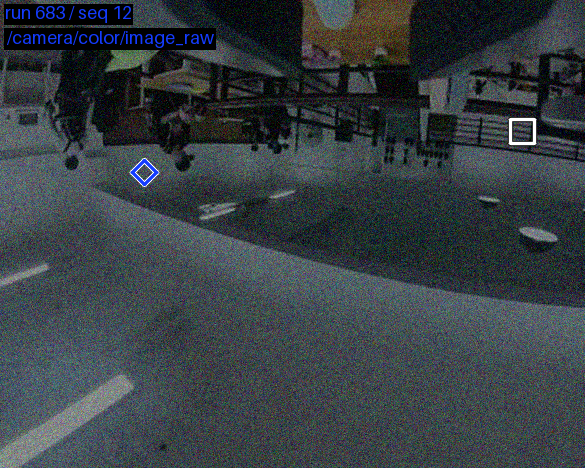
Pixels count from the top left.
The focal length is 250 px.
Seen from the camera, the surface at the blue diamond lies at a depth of 5.01m.
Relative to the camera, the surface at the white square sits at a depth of 4.13m.
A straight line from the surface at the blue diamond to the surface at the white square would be 8.99m long.
